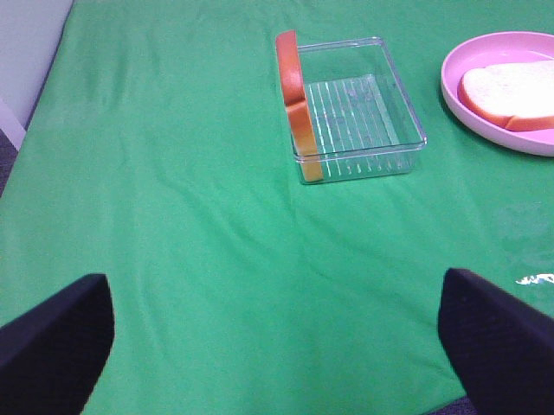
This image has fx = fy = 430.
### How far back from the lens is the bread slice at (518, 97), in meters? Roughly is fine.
Around 0.48 meters.

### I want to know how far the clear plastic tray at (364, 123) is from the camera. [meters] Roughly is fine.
Looks like 0.51 meters.

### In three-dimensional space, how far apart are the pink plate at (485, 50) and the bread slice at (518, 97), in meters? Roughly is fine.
They're about 0.11 meters apart.

